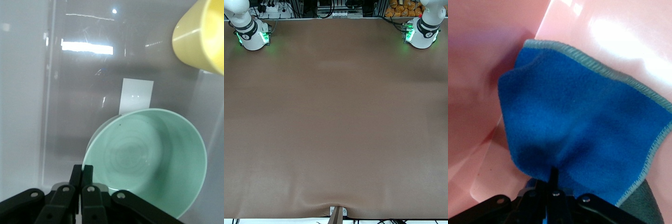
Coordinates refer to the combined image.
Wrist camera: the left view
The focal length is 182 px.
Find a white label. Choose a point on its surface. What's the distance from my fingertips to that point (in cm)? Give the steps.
Where the fingertips would meet: at (82, 182), depth ≈ 16.4 cm
White label: at (137, 95), depth ≈ 21.6 cm
Ahead = object depth - fingertip depth = 21.6 - 16.4 = 5.2 cm
Right of the fingertips ≈ 6.1 cm
Down from the fingertips ≈ -8.4 cm
Total distance = sqrt(ahead^2 + right^2 + down^2) = sqrt(5.2^2 + 6.1^2 + (-8.4)^2) = 11.6 cm
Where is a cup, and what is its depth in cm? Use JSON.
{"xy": [214, 37], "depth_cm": 19.0}
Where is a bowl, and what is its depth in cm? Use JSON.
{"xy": [149, 153], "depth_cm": 21.6}
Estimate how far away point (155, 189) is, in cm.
20.3
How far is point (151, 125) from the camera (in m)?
0.205
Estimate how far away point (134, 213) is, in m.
0.095
